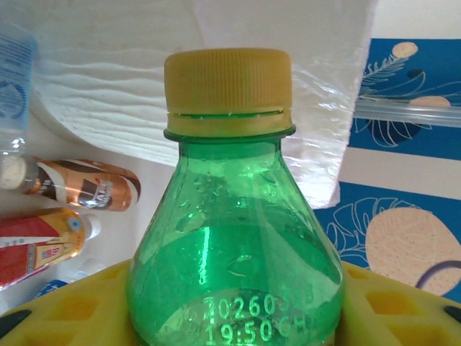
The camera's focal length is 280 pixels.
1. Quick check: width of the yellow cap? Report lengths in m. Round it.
0.02 m.
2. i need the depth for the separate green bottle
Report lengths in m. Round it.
0.07 m.
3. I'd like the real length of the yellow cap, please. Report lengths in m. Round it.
0.03 m.
